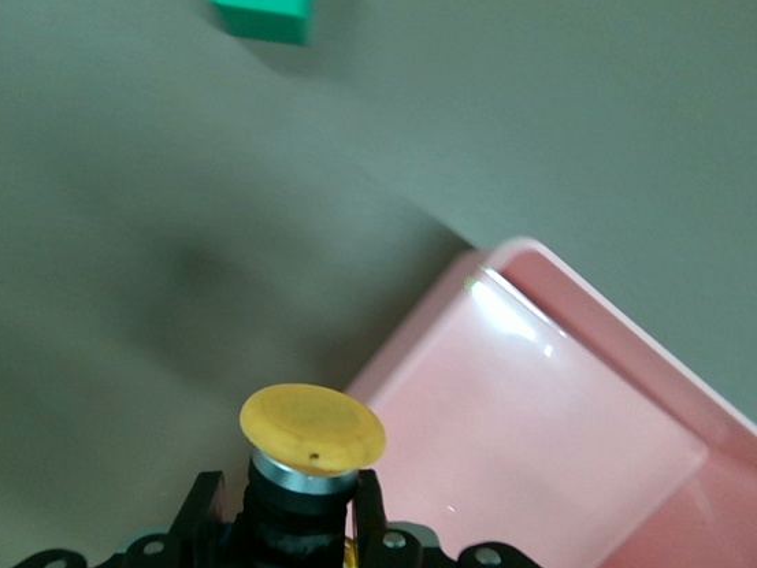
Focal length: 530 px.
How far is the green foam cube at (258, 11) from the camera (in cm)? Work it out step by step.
Real size ~ 5.6 cm
Edges: (212, 11), (314, 11)
Size in the image = 314 - 212 = 102 px
Depth = focal length * real size / size in the image = 530 * 5.6 / 102 = 29.1 cm
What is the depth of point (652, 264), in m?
0.34
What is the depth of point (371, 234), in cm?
34.4
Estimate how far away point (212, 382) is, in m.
0.36
